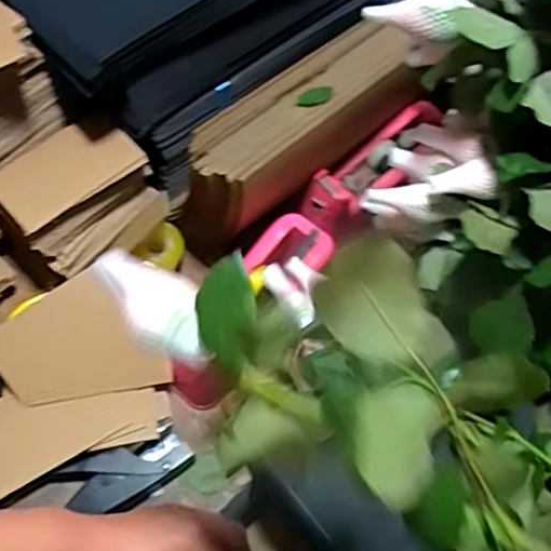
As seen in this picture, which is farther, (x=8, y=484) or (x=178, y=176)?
(x=178, y=176)

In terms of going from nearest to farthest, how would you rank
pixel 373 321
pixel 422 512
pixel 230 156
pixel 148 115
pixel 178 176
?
pixel 373 321
pixel 422 512
pixel 230 156
pixel 148 115
pixel 178 176

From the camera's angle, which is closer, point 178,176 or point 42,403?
point 42,403

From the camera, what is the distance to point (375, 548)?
1.434 feet

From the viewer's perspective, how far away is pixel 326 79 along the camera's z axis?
63.1cm

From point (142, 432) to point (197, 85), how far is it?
35.7 cm

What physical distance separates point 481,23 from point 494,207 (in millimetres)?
138

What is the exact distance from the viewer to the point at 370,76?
0.630m

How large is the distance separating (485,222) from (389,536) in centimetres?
23.5

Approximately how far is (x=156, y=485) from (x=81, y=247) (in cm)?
25.4

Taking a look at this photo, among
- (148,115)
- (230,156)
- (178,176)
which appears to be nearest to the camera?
(230,156)

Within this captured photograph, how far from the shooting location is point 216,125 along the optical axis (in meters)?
0.581

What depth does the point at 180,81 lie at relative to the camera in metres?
0.639

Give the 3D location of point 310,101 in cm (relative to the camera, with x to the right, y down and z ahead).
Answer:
(3.4, -16.9, 61.4)

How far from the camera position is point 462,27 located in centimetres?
43.6

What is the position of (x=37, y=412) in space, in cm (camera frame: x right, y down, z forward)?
(-23.1, 13.2, 61.4)

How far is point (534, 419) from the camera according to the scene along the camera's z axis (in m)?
0.529

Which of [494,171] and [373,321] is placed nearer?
[373,321]

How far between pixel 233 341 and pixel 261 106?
1.187 feet

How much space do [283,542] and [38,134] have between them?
473mm

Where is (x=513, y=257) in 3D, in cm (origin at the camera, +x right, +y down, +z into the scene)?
(18.1, -1.4, 49.2)

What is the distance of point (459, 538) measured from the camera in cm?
44.0

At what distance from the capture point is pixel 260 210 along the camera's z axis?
65.5 cm
